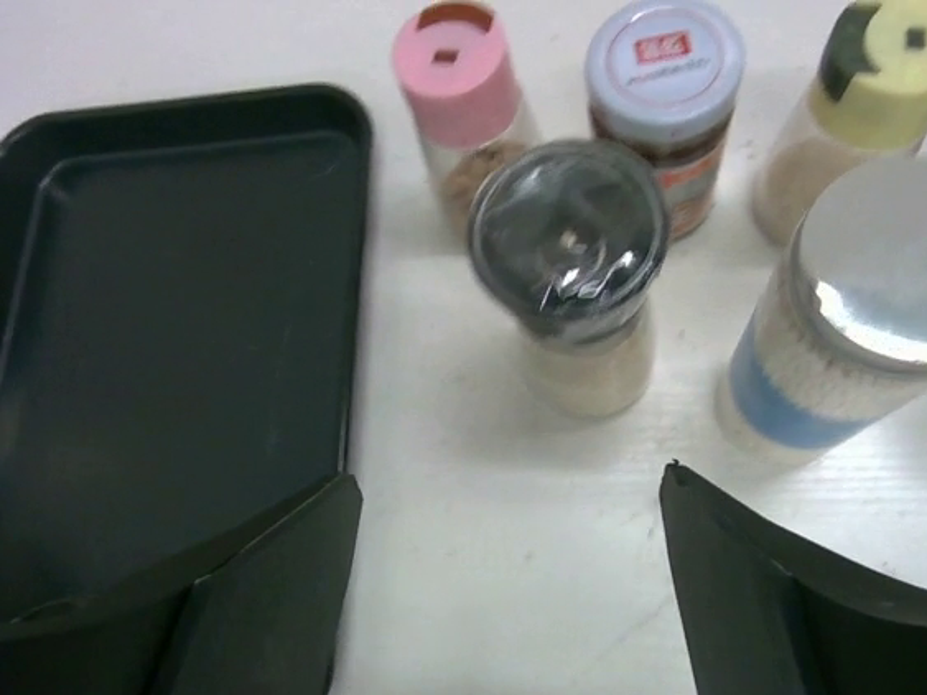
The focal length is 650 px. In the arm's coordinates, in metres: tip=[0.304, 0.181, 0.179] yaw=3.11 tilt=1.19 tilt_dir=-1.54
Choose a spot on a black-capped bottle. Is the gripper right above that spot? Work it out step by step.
Black-capped bottle: at (570, 247)
Spot straight below the gripper: (576, 546)
Error right in the image ≈ 0.014 m
Error up in the image ≈ 0.075 m
Image right, in the arm's axes = (cos(yaw), sin(yaw)) = (cos(3.11), sin(3.11)) = (-1.000, 0.032)
Image up, in the arm's axes = (-sin(yaw), cos(yaw)) = (-0.032, -1.000)
Move = error right × image right + error up × image up = 0.014 × (-1.000, 0.032) + 0.075 × (-0.032, -1.000) = (-0.016, -0.075) m
Goal = tip + move = (0.304, 0.181) + (-0.016, -0.075) = (0.288, 0.106) m
Length of the move = √((-0.016)² + (-0.075)²) = 0.077 m
Lined up (within 0.02 m)? 0.077 ≥ 0.02, so no
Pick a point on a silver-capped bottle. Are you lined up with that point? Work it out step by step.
Silver-capped bottle: at (889, 280)
Spot straight below the gripper: (576, 546)
Error right in the image ≈ 0.095 m
Error up in the image ≈ 0.048 m
Image right, in the arm's axes = (cos(yaw), sin(yaw)) = (cos(3.11), sin(3.11)) = (-1.000, 0.032)
Image up, in the arm's axes = (-sin(yaw), cos(yaw)) = (-0.032, -1.000)
Move = error right × image right + error up × image up = 0.095 × (-1.000, 0.032) + 0.048 × (-0.032, -1.000) = (-0.097, -0.045) m
Goal = tip + move = (0.304, 0.181) + (-0.097, -0.045) = (0.207, 0.136) m
Length of the move = √((-0.097)² + (-0.045)²) = 0.107 m
Lined up (within 0.02 m)? 0.107 ≥ 0.02, so no
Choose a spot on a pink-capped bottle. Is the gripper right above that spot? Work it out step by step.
Pink-capped bottle: at (456, 74)
Spot straight below the gripper: (576, 546)
Error right in the image ≈ -0.028 m
Error up in the image ≈ 0.167 m
Image right, in the arm's axes = (cos(yaw), sin(yaw)) = (cos(3.11), sin(3.11)) = (-1.000, 0.032)
Image up, in the arm's axes = (-sin(yaw), cos(yaw)) = (-0.032, -1.000)
Move = error right × image right + error up × image up = -0.028 × (-1.000, 0.032) + 0.167 × (-0.032, -1.000) = (0.023, -0.168) m
Goal = tip + move = (0.304, 0.181) + (0.023, -0.168) = (0.327, 0.013) m
Length of the move = √(0.023² + (-0.168)²) = 0.170 m
Lined up (within 0.02 m)? 0.170 ≥ 0.02, so no
